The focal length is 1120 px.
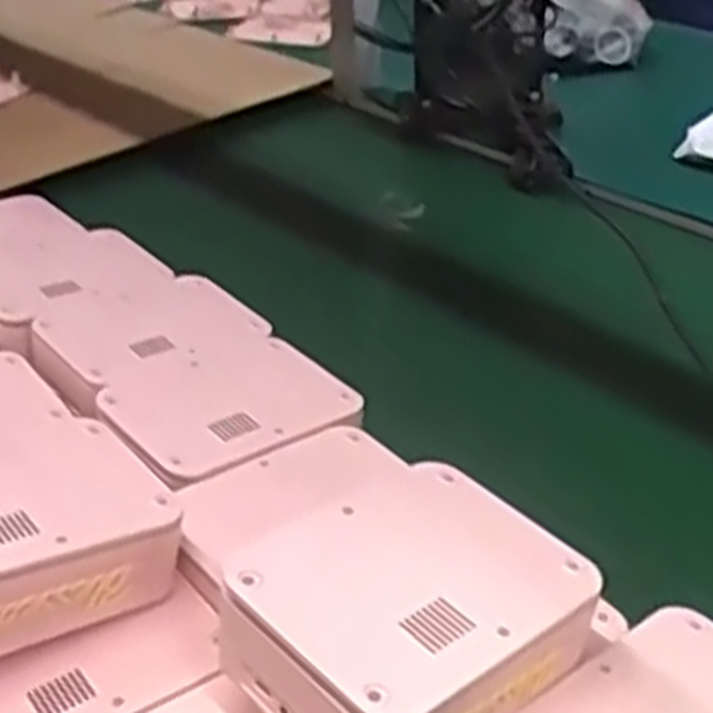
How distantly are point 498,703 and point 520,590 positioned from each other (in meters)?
0.042

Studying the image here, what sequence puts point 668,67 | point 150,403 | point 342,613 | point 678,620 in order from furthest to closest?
point 668,67, point 150,403, point 678,620, point 342,613

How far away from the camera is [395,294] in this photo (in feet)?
3.696

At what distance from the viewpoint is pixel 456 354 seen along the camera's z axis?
1159 mm

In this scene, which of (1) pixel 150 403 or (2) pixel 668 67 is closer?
(1) pixel 150 403

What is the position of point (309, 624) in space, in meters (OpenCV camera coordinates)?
(-0.017, 0.095, 0.405)

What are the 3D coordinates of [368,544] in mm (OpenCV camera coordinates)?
(5, 74, 446)

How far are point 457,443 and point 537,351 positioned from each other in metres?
0.127

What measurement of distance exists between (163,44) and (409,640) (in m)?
1.001

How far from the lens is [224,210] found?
1.008 meters

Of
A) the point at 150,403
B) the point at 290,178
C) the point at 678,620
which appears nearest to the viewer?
the point at 678,620

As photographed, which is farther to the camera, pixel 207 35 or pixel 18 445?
pixel 207 35

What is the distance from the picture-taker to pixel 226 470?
0.572 m

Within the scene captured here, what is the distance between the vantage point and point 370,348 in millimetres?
1137

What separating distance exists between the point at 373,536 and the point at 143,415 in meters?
0.197

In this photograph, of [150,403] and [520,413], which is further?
[520,413]

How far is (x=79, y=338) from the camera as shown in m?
0.669

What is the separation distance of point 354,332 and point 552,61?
0.350 metres

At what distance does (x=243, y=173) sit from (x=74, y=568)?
1.966 feet

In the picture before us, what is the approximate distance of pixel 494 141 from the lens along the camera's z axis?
1.073 m

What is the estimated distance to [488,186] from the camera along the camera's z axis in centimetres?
109.3

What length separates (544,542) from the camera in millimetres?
458

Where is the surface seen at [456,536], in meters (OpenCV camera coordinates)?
(0.040, 0.072, 0.456)
